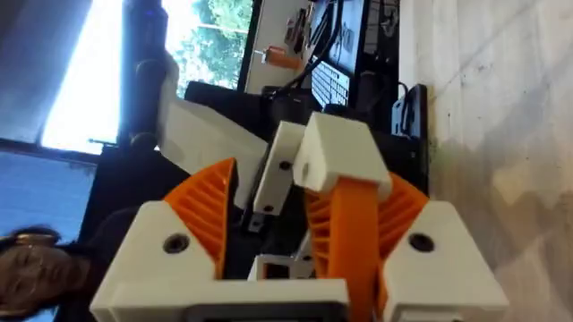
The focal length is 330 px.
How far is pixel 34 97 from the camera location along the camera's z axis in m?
1.986

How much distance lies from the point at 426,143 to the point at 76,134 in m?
2.236

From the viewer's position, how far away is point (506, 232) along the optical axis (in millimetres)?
256

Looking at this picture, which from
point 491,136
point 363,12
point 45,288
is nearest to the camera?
point 491,136

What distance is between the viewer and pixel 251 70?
2295 millimetres

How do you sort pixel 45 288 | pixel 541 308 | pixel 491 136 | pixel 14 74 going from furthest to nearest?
pixel 14 74 → pixel 45 288 → pixel 491 136 → pixel 541 308

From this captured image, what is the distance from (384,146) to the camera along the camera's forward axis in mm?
375

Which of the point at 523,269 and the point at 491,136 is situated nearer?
the point at 523,269

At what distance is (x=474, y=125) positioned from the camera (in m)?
0.311

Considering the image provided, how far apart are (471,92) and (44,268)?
0.935 meters

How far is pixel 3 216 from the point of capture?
181.6cm

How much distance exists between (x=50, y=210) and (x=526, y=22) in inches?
90.53

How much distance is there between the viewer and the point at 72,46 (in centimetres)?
211.2

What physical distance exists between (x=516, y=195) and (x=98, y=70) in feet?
8.127

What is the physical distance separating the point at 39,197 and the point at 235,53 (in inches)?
70.03

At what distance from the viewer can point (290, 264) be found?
26.4 cm

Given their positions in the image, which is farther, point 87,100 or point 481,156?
point 87,100

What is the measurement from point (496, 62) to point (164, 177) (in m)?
1.643

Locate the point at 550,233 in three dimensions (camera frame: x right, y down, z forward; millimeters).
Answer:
(177, 52, 222)

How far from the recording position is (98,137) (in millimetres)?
2080

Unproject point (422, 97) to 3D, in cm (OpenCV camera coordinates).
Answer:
(16.1, -7.2, 40.0)

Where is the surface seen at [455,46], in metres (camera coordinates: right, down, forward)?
(0.184, -0.123, 0.364)

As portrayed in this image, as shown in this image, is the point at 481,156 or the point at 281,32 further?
the point at 281,32
